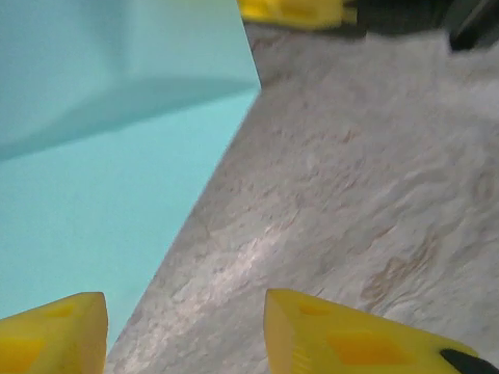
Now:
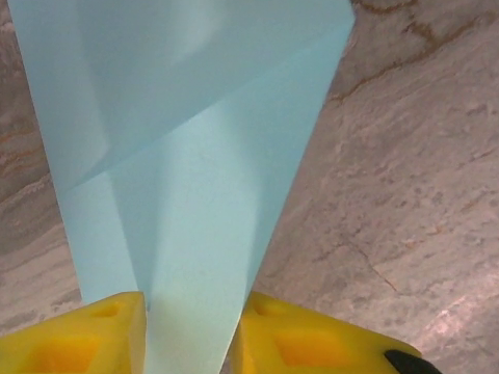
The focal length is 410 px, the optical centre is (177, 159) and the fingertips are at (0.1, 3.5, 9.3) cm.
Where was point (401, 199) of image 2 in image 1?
[230, 187]
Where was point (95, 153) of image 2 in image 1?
[13, 131]
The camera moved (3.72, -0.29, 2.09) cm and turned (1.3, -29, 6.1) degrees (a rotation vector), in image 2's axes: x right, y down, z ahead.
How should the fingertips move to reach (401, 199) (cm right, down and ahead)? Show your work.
Match in image 1: (230, 187)
Lens distortion: small
With the camera's turn undone = (230, 187) rotated by (-1.3, 29, -6.1) degrees = (483, 184)
Shift in x = 483 - 401 = 82 px
Pixels from centre = 483 - 177 = 306 px
Depth = (focal length × move right - pixels from centre × move ahead) / shift = (410 × 3.72 - 306 × 2.09) / 82 = (1525.2 - 639.54) / 82 = 885.66 / 82 = 10.8 cm
Right of the camera = (x - centre x) × depth / focal length = (401 - 177) × 10.8 / 410 = 5.9 cm
Down from the camera = (y - centre y) × depth / focal length = (199 - 159) × 10.8 / 410 = 1.1 cm
From the fingertips = (right, down, depth) - fingertips = (5.9, 1.1, 10.8) - (0.1, 3.5, 9.3) = (5.8, -2.4, 1.5) cm
Between the fingers? no
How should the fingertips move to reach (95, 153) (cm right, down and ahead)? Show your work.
Match in image 1: (13, 131)
Lens distortion: small
With the camera's turn undone = (13, 131) rotated by (-1.3, 29, -6.1) degrees = (227, 148)
Shift in x = 227 - 95 = 132 px
Pixels from centre = 227 - 177 = 50 px
Depth = (focal length × move right - pixels from centre × move ahead) / shift = (410 × 3.72 - 50 × 2.09) / 132 = (1525.2 - 104.5) / 132 = 1420.7 / 132 = 10.8 cm
Right of the camera = (x - centre x) × depth / focal length = (95 - 177) × 10.8 / 410 = -2.2 cm
Down from the camera = (y - centre y) × depth / focal length = (153 - 159) × 10.8 / 410 = -0.2 cm
From the fingertips = (right, down, depth) - fingertips = (-2.2, -0.2, 10.8) - (0.1, 3.5, 9.3) = (-2.3, -3.7, 1.5) cm
Between the fingers? no
